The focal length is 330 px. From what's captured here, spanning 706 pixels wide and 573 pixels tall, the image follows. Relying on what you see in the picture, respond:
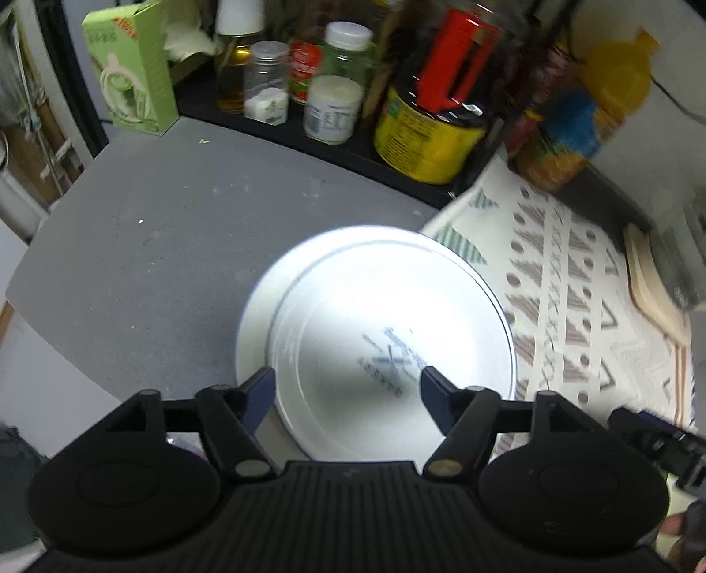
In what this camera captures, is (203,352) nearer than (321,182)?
Yes

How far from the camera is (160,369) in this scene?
22.0cm

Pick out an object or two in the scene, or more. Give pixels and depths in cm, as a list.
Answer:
- orange juice bottle (587,100): 24.2 cm
- yellow label (424,133): 25.0 cm

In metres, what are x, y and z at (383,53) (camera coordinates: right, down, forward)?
(0.032, -0.219, 0.242)

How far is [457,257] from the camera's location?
9.54 inches

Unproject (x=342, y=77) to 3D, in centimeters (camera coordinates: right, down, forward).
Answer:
(-0.5, -20.1, 26.0)

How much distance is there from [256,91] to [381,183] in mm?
161

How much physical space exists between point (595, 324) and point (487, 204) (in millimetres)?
193

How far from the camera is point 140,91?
0.24 m

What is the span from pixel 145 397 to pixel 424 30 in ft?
0.97

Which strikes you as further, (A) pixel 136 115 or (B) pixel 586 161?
(B) pixel 586 161

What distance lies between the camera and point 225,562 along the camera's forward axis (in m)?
0.03

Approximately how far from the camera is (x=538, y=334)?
0.28m

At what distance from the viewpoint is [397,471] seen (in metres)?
0.06

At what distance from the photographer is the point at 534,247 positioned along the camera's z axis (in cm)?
32.8

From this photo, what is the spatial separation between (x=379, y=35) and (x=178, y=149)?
9.24 inches

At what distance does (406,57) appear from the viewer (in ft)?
0.79

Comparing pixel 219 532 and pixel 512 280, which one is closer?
pixel 219 532
